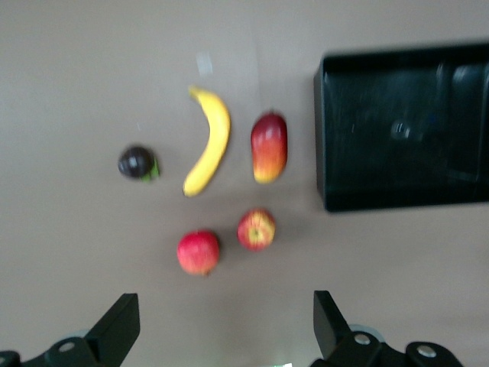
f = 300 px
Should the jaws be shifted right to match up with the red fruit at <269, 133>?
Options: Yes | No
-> Yes
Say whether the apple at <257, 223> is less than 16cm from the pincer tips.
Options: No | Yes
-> No
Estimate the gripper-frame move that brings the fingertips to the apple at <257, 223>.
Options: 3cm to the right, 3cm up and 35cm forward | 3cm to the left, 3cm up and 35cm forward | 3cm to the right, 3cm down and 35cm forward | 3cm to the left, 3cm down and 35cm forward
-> 3cm to the right, 3cm down and 35cm forward
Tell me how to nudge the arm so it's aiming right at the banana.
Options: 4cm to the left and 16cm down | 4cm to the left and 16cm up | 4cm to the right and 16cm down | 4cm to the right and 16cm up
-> 4cm to the left and 16cm up
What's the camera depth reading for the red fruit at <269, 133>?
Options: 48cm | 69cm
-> 48cm
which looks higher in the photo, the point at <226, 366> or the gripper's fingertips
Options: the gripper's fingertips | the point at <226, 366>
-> the gripper's fingertips
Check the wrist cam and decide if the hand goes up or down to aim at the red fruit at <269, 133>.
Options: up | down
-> up
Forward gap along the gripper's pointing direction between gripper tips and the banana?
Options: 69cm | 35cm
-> 35cm
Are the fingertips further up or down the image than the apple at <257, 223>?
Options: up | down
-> down
